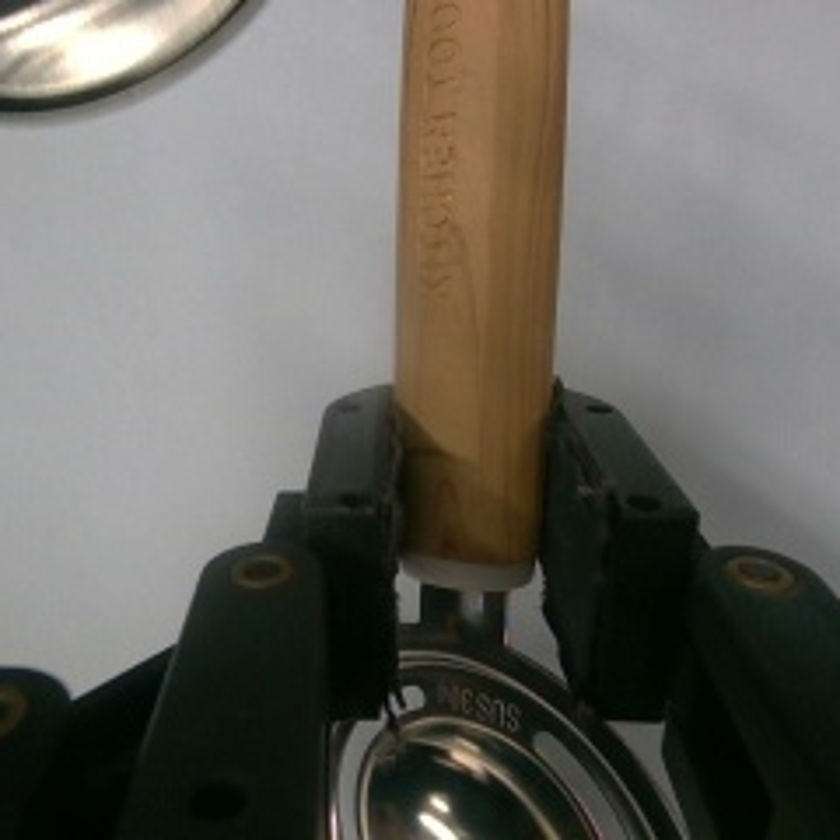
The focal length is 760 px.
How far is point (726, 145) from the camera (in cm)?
18.8
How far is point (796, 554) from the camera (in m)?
0.160
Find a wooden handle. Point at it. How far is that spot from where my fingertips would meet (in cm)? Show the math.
Where the fingertips would meet: at (450, 463), depth ≈ 11.2 cm
Wooden handle: at (488, 43), depth ≈ 9.1 cm
Ahead = object depth − fingertip depth = 9.1 − 11.2 = -2.1 cm
Right of the fingertips ≈ 0.3 cm
Down from the fingertips ≈ -5.1 cm
Distance = √(ahead² + right² + down²) = √((-2.1)² + 0.3² + (-5.1)²) = 5.5 cm
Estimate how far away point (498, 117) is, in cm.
9.1
